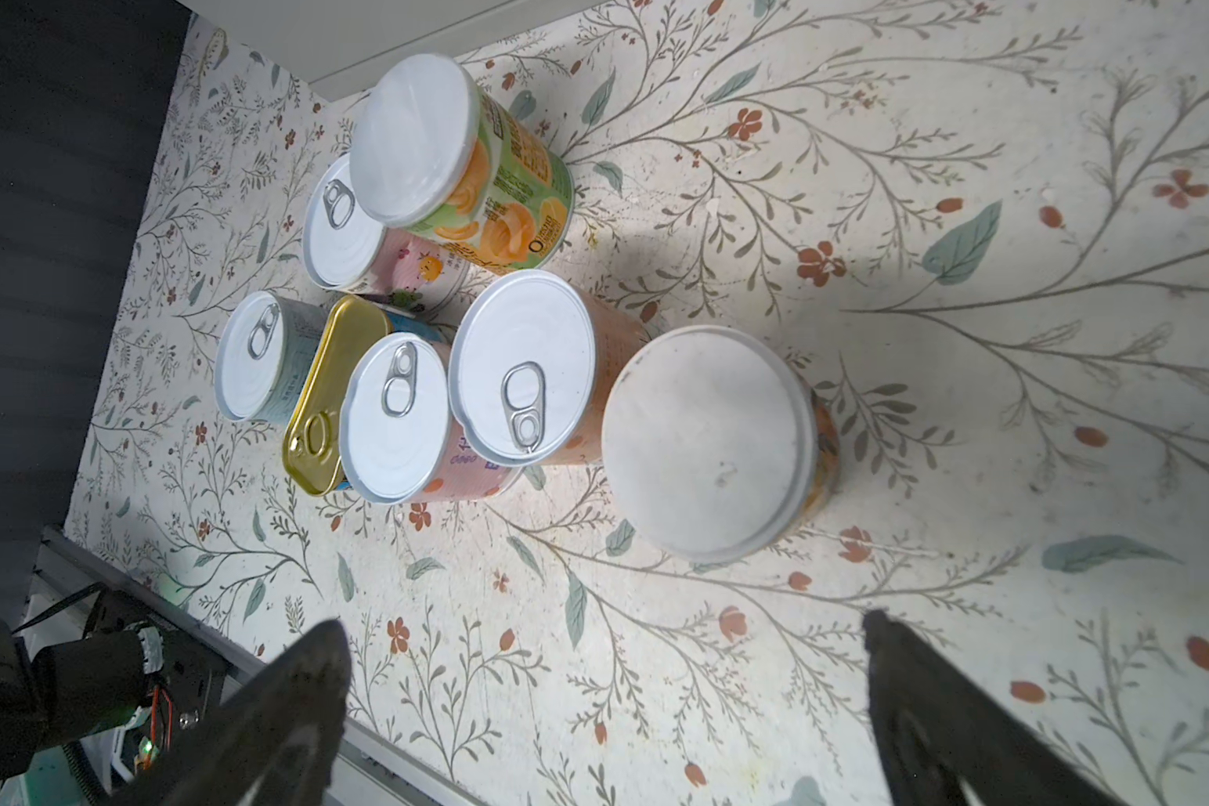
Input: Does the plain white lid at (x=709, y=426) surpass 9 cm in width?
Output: no
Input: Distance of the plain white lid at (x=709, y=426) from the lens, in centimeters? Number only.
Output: 15.6
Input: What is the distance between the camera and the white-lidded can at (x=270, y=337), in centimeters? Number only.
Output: 31.1
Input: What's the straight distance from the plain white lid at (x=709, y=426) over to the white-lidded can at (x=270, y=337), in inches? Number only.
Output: 11.0
